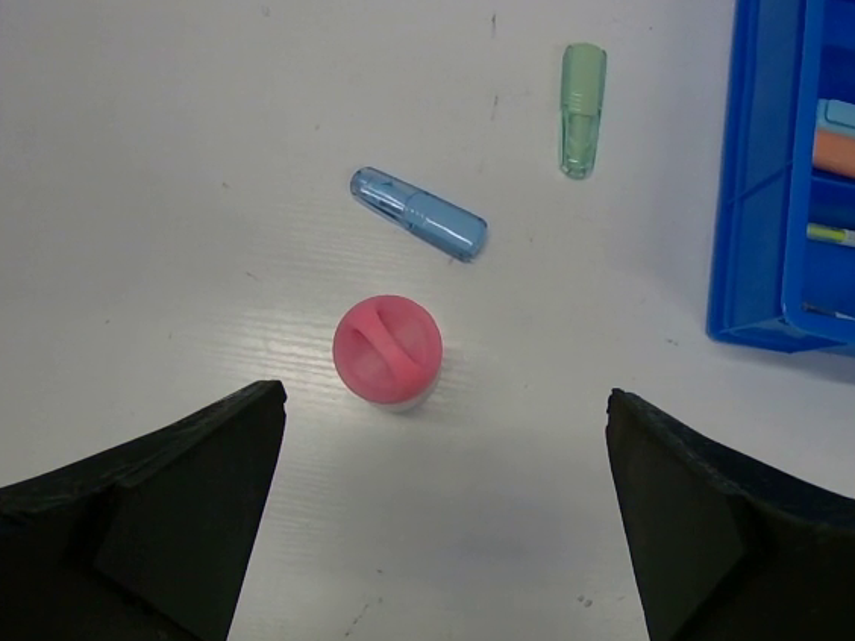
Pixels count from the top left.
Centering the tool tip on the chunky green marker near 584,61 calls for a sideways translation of 0.078 metres right.
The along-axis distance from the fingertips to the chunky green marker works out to 0.283 metres.
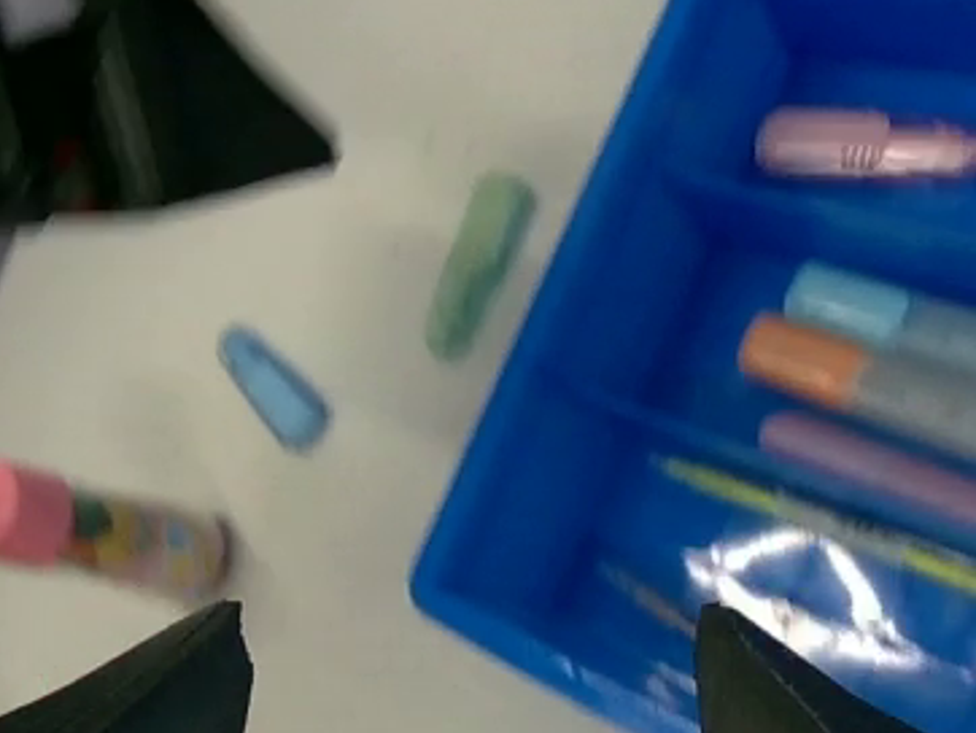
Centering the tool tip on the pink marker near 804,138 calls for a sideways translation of 0.114 metres right.
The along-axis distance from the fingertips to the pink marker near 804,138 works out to 0.272 metres.
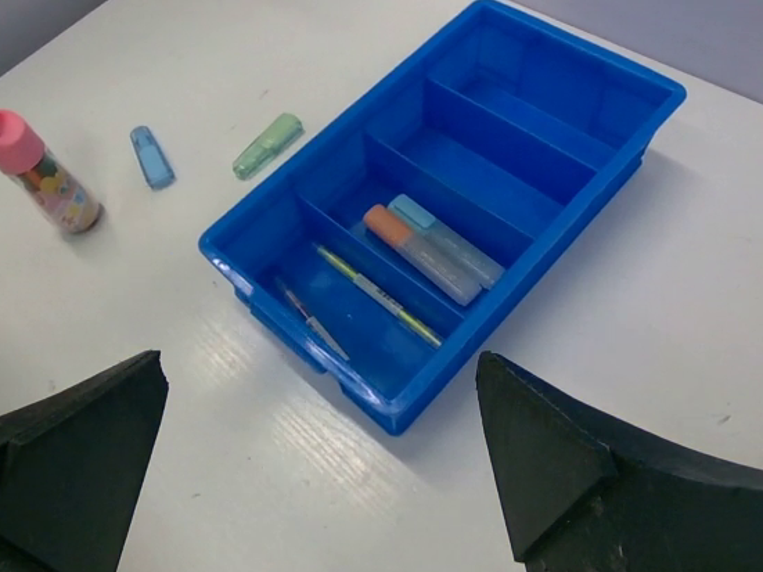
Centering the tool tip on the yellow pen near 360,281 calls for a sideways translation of 0.021 metres right.
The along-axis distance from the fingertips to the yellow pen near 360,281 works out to 0.218 metres.
